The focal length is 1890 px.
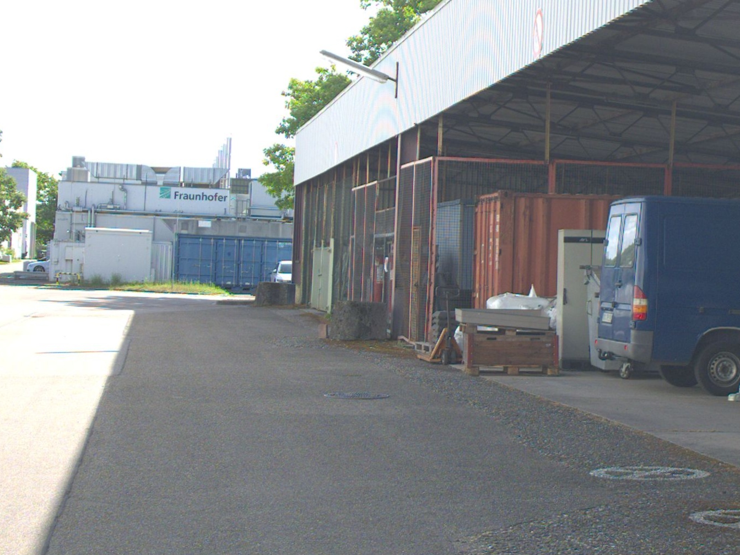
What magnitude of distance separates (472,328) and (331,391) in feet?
21.4

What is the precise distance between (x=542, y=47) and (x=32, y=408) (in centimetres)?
809

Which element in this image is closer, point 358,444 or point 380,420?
point 358,444

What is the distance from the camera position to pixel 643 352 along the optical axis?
21.9m

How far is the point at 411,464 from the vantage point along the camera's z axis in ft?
46.2

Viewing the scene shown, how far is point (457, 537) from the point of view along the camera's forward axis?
10422mm

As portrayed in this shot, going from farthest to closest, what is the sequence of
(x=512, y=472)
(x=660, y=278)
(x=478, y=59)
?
1. (x=478, y=59)
2. (x=660, y=278)
3. (x=512, y=472)

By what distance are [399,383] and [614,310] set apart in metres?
2.85

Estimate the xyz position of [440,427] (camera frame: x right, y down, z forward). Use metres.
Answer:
(0.65, 1.36, 17.29)

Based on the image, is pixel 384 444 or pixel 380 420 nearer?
pixel 384 444

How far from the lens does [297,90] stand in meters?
71.8

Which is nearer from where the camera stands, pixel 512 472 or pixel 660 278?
pixel 512 472

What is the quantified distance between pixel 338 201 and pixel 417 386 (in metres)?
32.4

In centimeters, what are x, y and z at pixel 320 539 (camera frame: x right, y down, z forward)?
(-27, 142, 1032)

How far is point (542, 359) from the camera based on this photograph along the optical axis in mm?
24918

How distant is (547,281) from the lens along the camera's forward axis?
95.4 ft

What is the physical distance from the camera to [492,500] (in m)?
12.0

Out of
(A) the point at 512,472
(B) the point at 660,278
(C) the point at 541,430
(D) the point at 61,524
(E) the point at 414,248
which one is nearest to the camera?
(D) the point at 61,524

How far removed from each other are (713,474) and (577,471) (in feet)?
3.24

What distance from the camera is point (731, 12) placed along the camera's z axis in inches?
1079

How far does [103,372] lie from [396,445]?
30.7ft

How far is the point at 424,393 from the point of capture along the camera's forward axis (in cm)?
2122

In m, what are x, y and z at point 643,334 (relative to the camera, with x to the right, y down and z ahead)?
(3.17, 0.66, 21.87)
